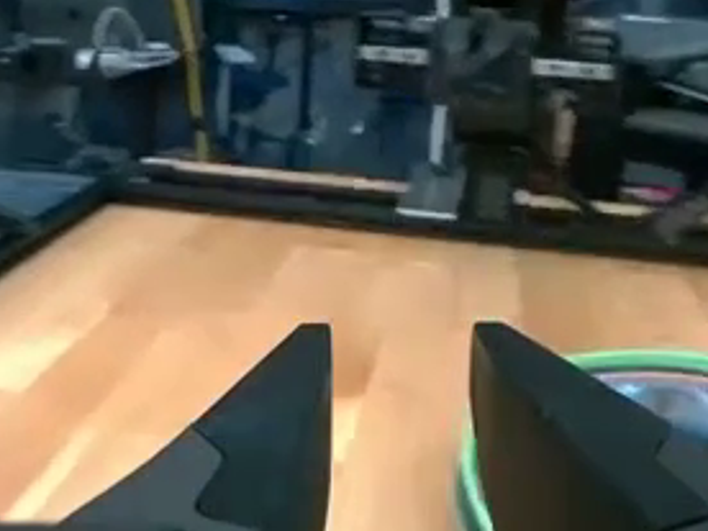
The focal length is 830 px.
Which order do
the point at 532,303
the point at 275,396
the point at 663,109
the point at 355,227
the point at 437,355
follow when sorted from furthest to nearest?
the point at 663,109, the point at 355,227, the point at 532,303, the point at 437,355, the point at 275,396

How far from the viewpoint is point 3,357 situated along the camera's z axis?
505 mm

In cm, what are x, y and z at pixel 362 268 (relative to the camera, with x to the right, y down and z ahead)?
(0.6, 0.1, 68.2)

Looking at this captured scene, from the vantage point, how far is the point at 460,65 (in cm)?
55.0

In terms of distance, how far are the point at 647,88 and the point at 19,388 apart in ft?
2.859

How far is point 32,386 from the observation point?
1.573 ft

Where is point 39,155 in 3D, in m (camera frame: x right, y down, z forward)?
(-1.321, -0.463, 3.407)

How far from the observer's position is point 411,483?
0.420 m

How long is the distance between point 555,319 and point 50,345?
351mm

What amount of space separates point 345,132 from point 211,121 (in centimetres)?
87.4

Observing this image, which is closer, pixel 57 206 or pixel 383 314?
pixel 383 314

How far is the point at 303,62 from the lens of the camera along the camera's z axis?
11.011 ft

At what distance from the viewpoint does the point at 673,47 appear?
1110 millimetres

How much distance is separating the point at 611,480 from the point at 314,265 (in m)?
0.616

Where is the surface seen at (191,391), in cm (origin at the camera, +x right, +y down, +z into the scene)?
(-9.6, 7.3, 48.6)

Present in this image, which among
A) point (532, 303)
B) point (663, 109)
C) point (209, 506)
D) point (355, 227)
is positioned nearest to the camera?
point (209, 506)

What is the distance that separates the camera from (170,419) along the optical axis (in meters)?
0.459

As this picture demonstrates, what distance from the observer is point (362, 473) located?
424 mm

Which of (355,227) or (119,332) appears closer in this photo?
(119,332)

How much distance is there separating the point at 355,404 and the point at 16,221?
340 mm

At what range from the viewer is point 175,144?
250.8 centimetres

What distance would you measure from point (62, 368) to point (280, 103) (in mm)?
3013

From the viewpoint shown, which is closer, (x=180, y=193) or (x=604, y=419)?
(x=604, y=419)
